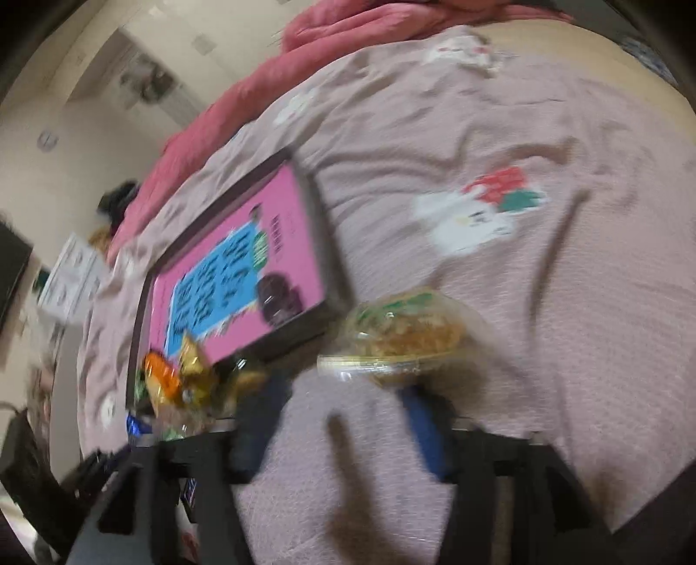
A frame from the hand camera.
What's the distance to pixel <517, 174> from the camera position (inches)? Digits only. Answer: 5.6
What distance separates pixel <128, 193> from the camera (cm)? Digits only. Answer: 150.0
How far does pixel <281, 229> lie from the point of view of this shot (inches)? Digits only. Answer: 9.3
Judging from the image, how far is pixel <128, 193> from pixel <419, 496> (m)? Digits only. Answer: 2.485
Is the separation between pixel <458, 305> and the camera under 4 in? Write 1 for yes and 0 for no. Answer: 0
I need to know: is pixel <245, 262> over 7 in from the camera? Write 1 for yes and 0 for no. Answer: 1
